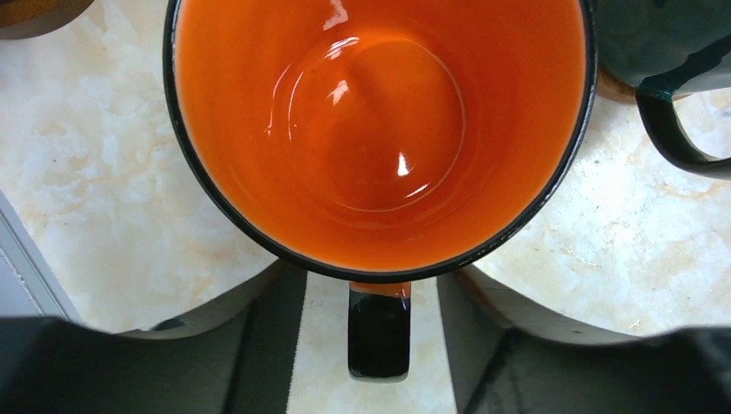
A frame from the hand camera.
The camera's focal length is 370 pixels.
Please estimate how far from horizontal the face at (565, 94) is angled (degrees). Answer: 82°
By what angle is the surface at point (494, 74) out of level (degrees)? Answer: 82°
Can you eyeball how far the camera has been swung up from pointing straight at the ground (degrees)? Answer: 5°
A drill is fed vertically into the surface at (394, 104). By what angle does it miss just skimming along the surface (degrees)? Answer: 87°
